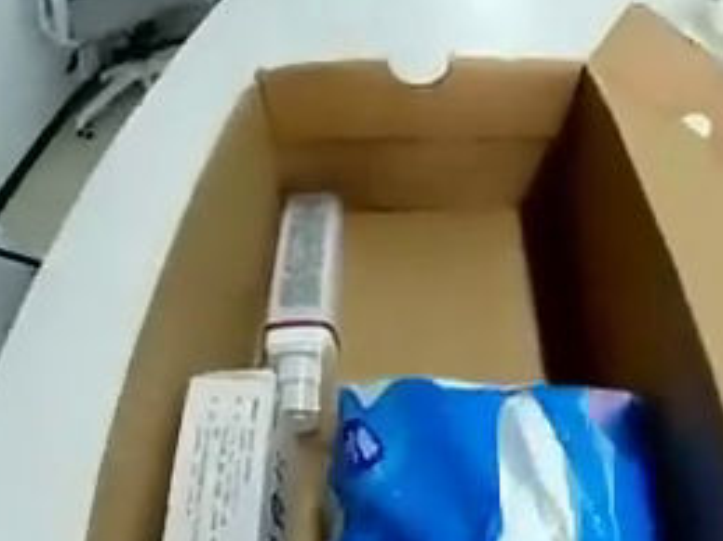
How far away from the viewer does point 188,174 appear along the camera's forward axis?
0.36 m

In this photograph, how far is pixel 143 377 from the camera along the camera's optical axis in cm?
15.5

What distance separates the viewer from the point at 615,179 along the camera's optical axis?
0.20 m

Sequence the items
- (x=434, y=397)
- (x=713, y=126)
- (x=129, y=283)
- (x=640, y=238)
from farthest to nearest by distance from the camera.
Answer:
(x=129, y=283)
(x=713, y=126)
(x=640, y=238)
(x=434, y=397)

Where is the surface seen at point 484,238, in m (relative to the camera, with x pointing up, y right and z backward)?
(0.016, 0.062, -0.293)

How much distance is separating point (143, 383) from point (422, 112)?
17.5cm

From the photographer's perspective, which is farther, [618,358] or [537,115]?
[537,115]

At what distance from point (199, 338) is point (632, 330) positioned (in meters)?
0.14

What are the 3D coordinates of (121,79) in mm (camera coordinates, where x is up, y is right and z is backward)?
(667, -876, -1900)

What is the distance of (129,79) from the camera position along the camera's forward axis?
1.91m

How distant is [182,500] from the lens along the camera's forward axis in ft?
0.48

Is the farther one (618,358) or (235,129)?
(235,129)

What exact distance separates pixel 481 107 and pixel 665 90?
0.09m

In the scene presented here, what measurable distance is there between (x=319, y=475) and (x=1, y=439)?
0.534 feet

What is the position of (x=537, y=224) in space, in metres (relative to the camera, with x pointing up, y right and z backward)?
(0.024, 0.089, -0.290)

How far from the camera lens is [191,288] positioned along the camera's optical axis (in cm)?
19.0

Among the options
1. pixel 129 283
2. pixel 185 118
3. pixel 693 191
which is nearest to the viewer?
pixel 693 191

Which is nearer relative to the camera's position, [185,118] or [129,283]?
[129,283]

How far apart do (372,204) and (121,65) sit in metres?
2.07

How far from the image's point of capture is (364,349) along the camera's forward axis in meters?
0.25

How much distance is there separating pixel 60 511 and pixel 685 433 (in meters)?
0.24

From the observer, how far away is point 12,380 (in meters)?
0.26

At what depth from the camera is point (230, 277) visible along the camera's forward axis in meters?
0.22
